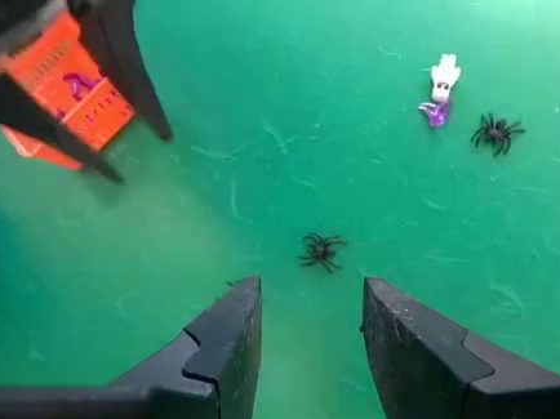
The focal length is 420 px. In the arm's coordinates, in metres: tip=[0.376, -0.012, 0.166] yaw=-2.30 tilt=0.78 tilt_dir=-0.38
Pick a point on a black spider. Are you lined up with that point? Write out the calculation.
Black spider: at (321, 252)
Spot straight below the gripper: (388, 351)
Gap right in the image: about -0.039 m
Gap up in the image: about 0.067 m
Image right, in the arm's axes = (cos(yaw), sin(yaw)) = (cos(-2.30), sin(-2.30)) = (-0.666, -0.746)
Image up, in the arm's axes = (-sin(yaw), cos(yaw)) = (0.746, -0.666)
Move = gap right * image right + gap up * image up = -0.039 * (-0.666, -0.746) + 0.067 * (0.746, -0.666) = (0.076, -0.016) m
Target = tip + move = (0.376, -0.012) + (0.076, -0.016) = (0.452, -0.028) m
Length of the move = sqrt(0.076^2 + (-0.016)^2) = 0.078 m
Lined up (within 0.02 m)? 0.078 >= 0.02, so no
